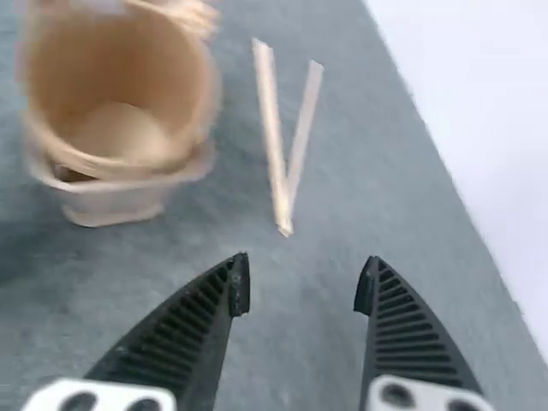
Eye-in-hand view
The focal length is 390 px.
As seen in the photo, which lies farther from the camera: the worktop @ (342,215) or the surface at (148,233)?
The worktop @ (342,215).
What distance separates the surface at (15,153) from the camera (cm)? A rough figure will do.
31 cm.
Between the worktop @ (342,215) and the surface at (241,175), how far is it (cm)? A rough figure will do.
12 cm.
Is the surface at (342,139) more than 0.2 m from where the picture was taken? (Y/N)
Y.
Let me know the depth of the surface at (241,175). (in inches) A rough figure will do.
15 in.
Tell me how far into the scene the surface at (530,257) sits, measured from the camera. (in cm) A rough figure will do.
48 cm.
